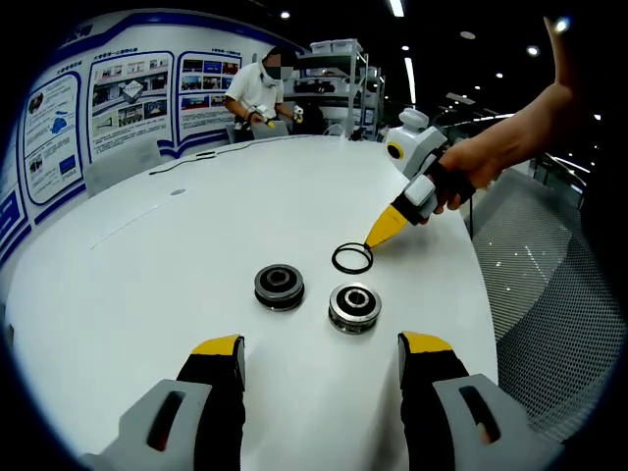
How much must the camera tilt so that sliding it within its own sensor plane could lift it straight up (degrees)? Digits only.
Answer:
32
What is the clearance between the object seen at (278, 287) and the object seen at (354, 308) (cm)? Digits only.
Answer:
2.3
